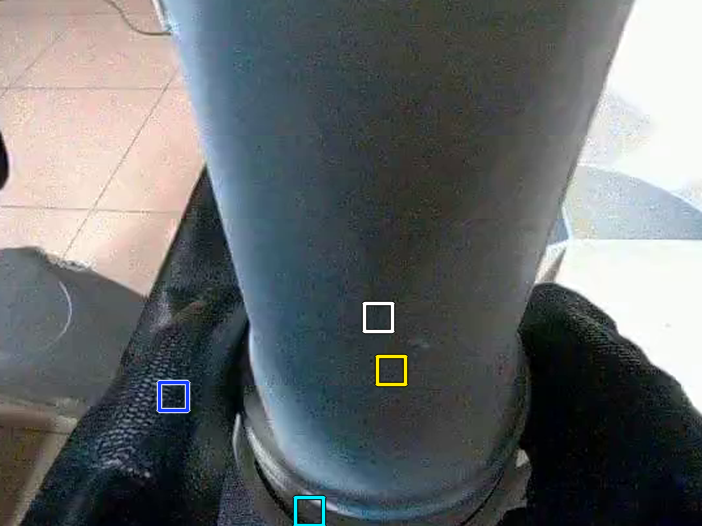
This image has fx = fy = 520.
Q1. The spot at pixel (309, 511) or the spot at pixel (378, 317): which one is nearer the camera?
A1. Between the spot at pixel (309, 511) and the spot at pixel (378, 317), the lens is nearest to the spot at pixel (378, 317).

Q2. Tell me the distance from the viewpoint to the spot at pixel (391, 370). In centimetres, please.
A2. Looking through the camera, the spot at pixel (391, 370) is about 6.7 cm away.

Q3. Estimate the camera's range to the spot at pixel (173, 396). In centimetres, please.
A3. The camera's distance to the spot at pixel (173, 396) comes out to 7.2 cm.

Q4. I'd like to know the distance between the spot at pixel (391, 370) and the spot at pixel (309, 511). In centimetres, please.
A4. A straight line from the spot at pixel (391, 370) to the spot at pixel (309, 511) would be 3.6 cm long.

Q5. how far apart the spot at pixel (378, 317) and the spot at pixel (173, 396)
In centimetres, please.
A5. Taking depth into account, the spot at pixel (378, 317) and the spot at pixel (173, 396) are 3.3 cm apart.

